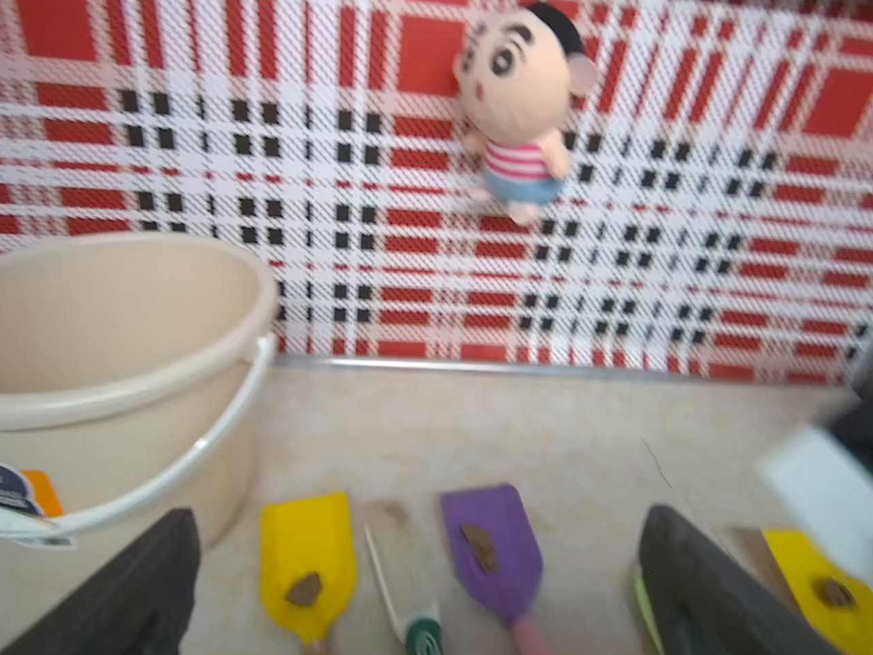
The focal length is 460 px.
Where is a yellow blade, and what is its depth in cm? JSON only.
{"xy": [306, 541], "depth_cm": 35.6}
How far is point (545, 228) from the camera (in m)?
0.583
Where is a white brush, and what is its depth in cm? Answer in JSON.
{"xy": [397, 549], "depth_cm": 37.3}
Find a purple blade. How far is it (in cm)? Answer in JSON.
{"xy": [502, 589], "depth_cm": 34.7}
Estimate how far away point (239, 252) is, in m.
0.384
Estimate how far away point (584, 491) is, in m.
0.440
